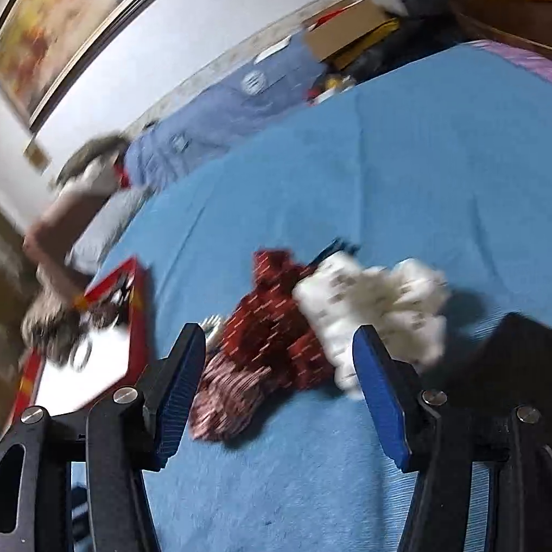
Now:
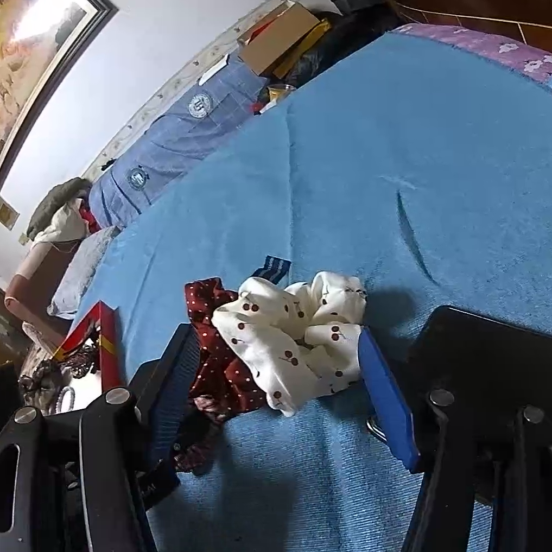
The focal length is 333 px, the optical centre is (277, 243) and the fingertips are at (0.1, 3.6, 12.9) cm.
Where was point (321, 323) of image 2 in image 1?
[402, 310]
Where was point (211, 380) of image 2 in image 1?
[274, 353]
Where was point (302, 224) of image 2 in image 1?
[370, 213]
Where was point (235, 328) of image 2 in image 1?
[325, 302]
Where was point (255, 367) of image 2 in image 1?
[336, 344]
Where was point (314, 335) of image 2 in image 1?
[394, 321]
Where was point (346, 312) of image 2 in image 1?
[429, 303]
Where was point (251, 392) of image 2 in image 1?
[315, 371]
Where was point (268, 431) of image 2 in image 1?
[320, 412]
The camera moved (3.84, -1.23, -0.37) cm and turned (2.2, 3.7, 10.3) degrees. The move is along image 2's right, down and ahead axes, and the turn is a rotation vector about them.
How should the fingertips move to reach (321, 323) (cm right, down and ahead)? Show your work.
Same point in image 1: (402, 310)
Lens distortion: too large to triangulate
Depth ≈ 17.2 cm
Right of the camera ≈ 2.3 cm
Down from the camera ≈ 4.3 cm
From the fingertips = (right, down, depth) − fingertips = (2.3, 4.3, 17.2) − (0.1, 3.6, 12.9) = (2.2, 0.7, 4.3) cm
Between the fingers? no
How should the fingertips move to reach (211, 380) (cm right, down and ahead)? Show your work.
Same point in image 1: (274, 353)
Lens distortion: too large to triangulate
Depth ≈ 18.7 cm
Right of the camera ≈ -4.0 cm
Down from the camera ≈ 8.3 cm
From the fingertips = (right, down, depth) − fingertips = (-4.0, 8.3, 18.7) − (0.1, 3.6, 12.9) = (-4.1, 4.7, 5.8) cm
Between the fingers? no
